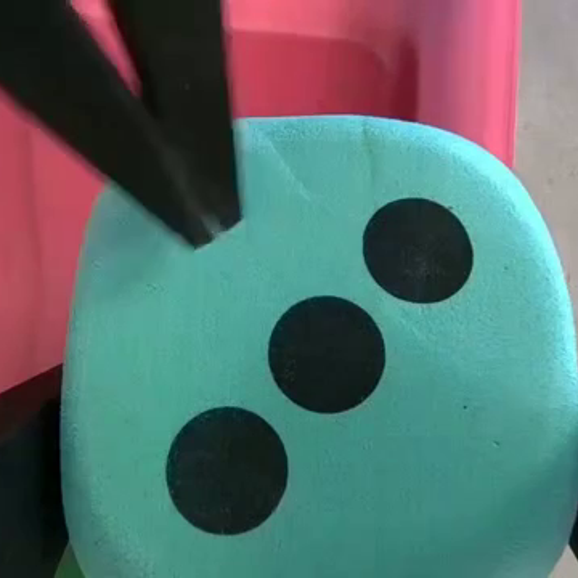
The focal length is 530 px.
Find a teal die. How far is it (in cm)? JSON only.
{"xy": [318, 347], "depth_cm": 7.4}
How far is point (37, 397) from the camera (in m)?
0.081
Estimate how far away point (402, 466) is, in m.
0.072
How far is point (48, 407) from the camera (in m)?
0.080
